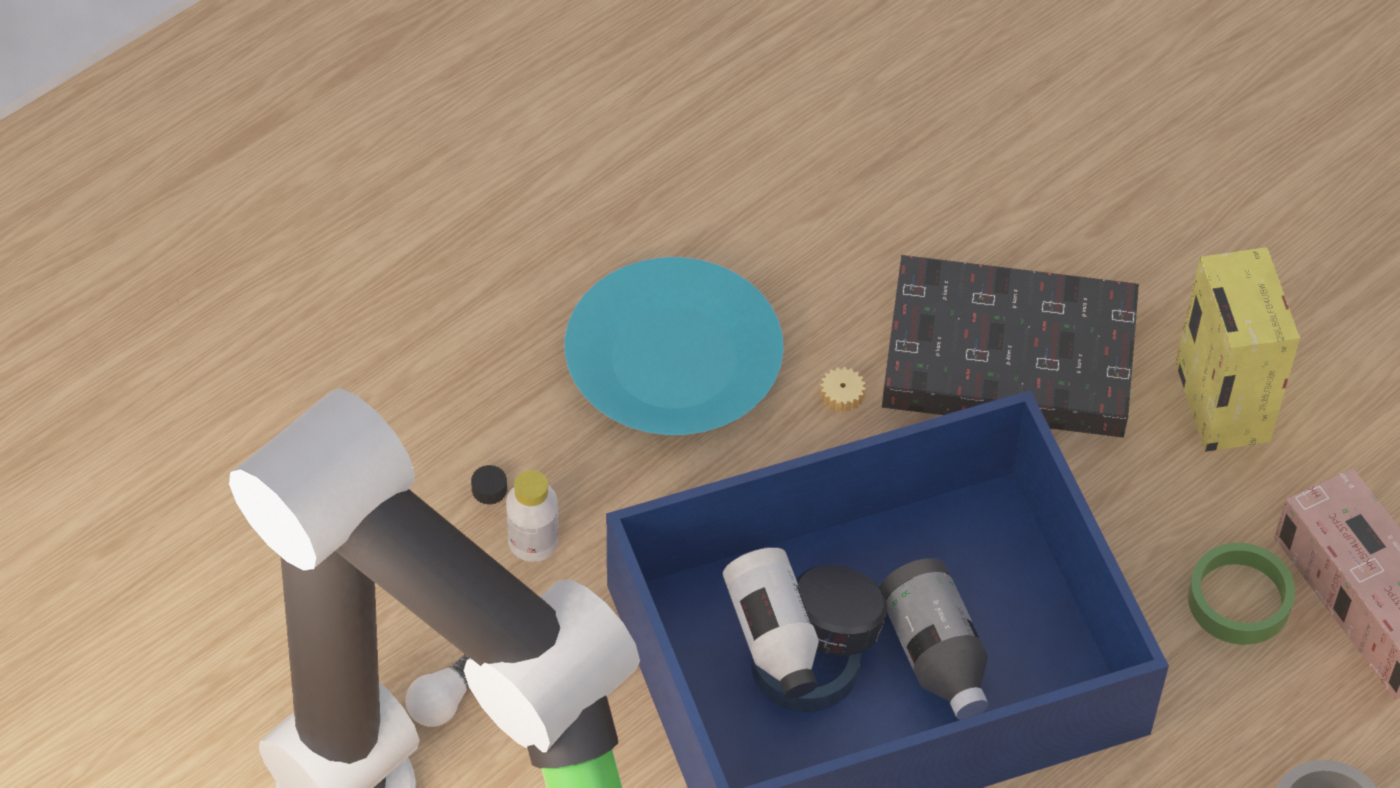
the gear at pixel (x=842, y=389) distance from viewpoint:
3.08 m
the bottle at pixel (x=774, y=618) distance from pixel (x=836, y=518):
0.20 m
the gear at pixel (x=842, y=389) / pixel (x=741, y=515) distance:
0.21 m
